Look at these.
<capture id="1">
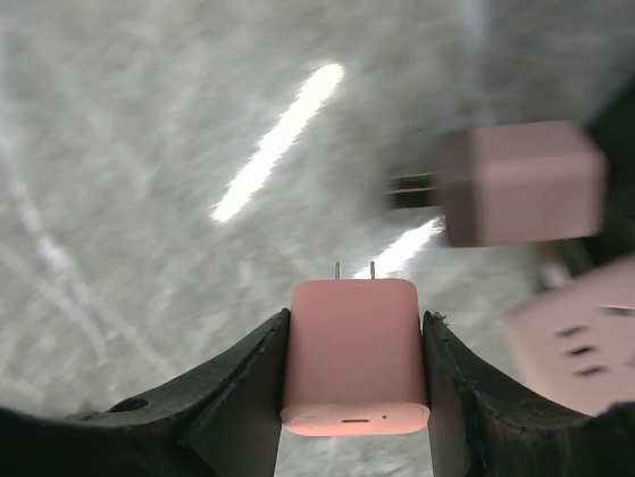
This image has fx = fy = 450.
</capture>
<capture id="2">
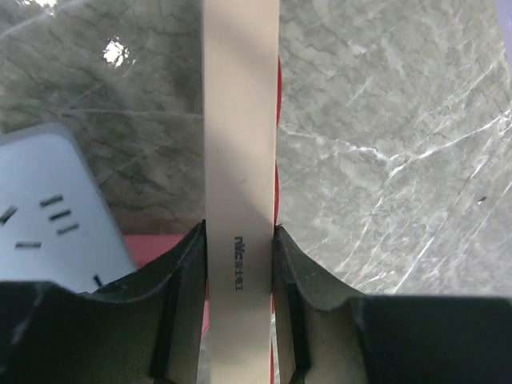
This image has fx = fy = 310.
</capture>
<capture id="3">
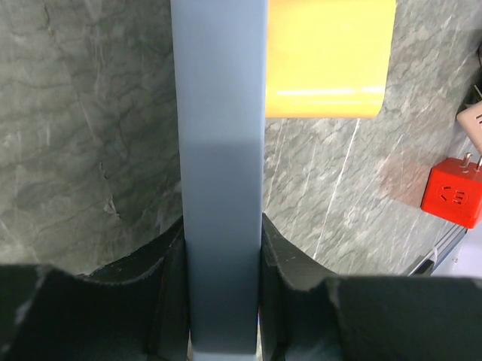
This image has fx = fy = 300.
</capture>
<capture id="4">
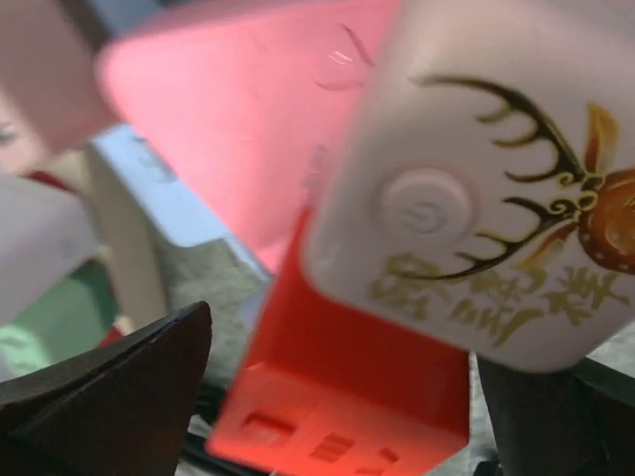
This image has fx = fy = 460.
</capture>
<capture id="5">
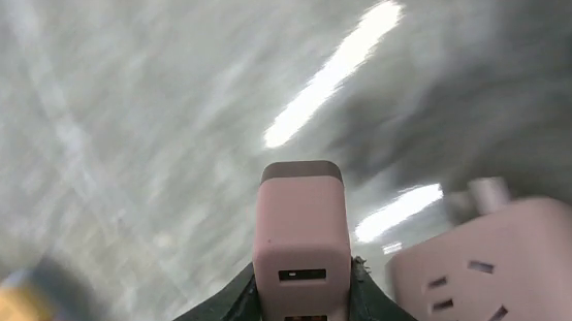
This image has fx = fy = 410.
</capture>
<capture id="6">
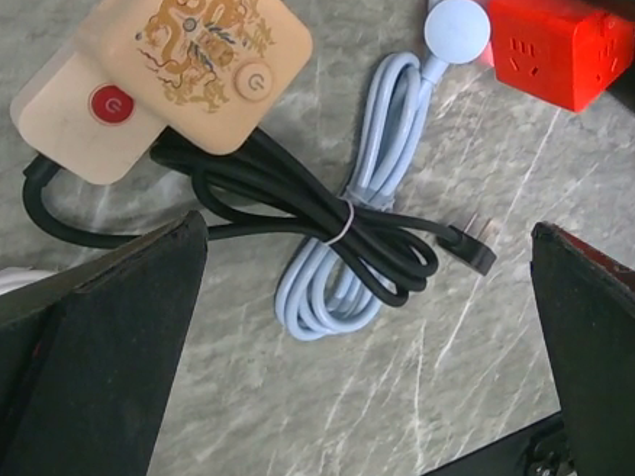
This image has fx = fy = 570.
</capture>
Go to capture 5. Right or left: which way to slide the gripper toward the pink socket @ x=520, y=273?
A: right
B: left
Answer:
A: right
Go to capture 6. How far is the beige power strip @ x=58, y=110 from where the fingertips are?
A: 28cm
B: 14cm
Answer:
B: 14cm
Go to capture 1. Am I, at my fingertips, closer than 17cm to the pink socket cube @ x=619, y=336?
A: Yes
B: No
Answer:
A: Yes
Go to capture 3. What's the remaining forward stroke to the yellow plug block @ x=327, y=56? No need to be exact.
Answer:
2cm.
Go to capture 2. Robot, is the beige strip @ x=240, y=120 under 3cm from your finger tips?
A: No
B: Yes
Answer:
A: No
